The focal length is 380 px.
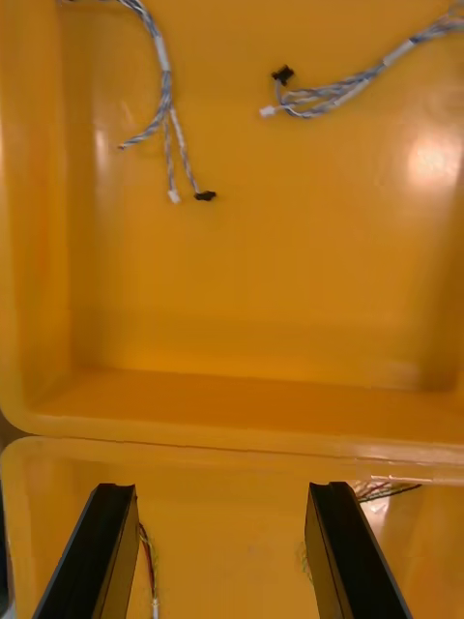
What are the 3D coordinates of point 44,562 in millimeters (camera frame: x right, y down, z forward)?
(-136, 192, 286)

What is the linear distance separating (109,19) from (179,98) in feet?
0.207

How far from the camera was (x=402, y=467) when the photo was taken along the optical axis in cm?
24.2

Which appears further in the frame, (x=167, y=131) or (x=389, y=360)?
(x=389, y=360)

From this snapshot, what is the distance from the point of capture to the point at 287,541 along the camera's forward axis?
0.335 metres

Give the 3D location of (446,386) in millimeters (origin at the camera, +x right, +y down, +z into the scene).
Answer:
(173, 60, 295)

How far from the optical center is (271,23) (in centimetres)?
23.6

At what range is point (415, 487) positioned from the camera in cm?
31.7

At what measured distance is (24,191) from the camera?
0.221 m

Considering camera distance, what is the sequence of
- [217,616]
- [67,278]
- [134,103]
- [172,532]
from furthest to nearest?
[217,616], [172,532], [67,278], [134,103]

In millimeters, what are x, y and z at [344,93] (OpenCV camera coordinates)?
(78, -139, 243)

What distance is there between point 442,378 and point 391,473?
0.309 ft

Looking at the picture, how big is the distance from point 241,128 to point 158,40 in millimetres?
73

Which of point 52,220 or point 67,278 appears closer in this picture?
point 52,220

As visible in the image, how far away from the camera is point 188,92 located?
0.248 m

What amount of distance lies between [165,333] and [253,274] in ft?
0.263

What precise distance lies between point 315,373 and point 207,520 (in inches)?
6.48

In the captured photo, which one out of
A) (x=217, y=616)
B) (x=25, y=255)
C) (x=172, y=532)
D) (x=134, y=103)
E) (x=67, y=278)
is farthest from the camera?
(x=217, y=616)

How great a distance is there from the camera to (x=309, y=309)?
0.927 feet

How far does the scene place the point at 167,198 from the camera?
0.266 m

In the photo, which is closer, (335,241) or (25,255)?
(25,255)

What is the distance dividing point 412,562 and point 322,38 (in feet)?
1.377

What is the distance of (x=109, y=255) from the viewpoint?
0.910ft
